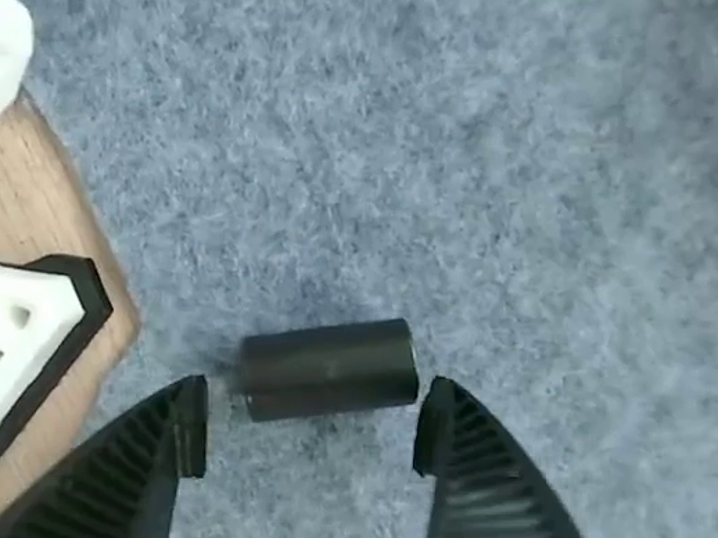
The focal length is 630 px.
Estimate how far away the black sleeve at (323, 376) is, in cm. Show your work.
True span ≈ 1.7 cm
Opposite edges: (318, 328), (328, 413)
Span in the image = √((328 − 318)² + (413 − 328)²) = 86 px
Depth = focal length × true span / span in the image = 630 × 1.7 / 86 = 12.5 cm
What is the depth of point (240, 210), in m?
0.134
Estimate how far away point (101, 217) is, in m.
0.135
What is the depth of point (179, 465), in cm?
11.1
